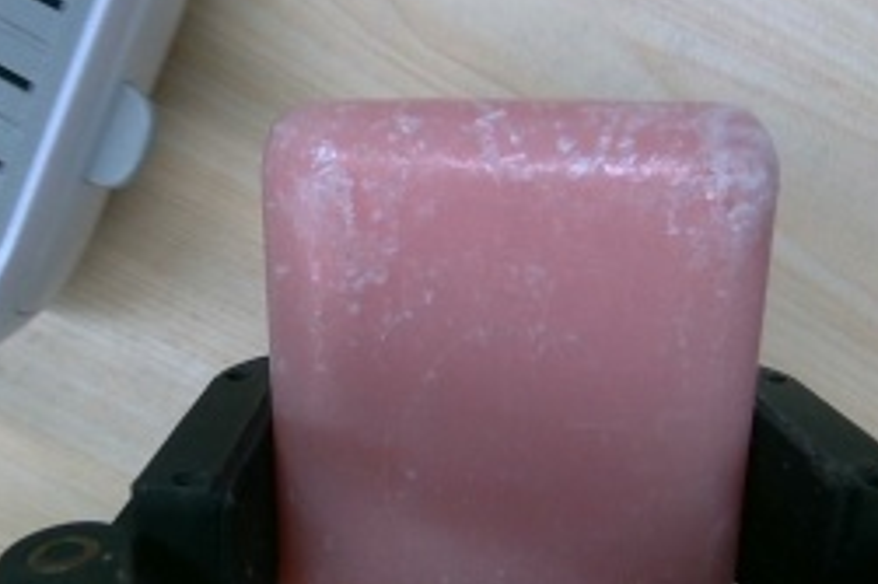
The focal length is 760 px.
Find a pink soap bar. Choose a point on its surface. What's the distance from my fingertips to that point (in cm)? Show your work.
Where the fingertips would meet: at (492, 407), depth ≈ 11.2 cm
Pink soap bar: at (519, 246), depth ≈ 6.4 cm
Forward = object depth − fingertip depth = 6.4 − 11.2 = -4.8 cm
Right of the fingertips ≈ -0.2 cm
Down from the fingertips ≈ -1.6 cm
Total distance = √(forward² + right² + down²) = √((-4.8)² + (-0.2)² + (-1.6)²) = 5.1 cm
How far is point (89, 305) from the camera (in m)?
0.19
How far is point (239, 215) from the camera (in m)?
0.19
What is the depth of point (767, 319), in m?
0.18
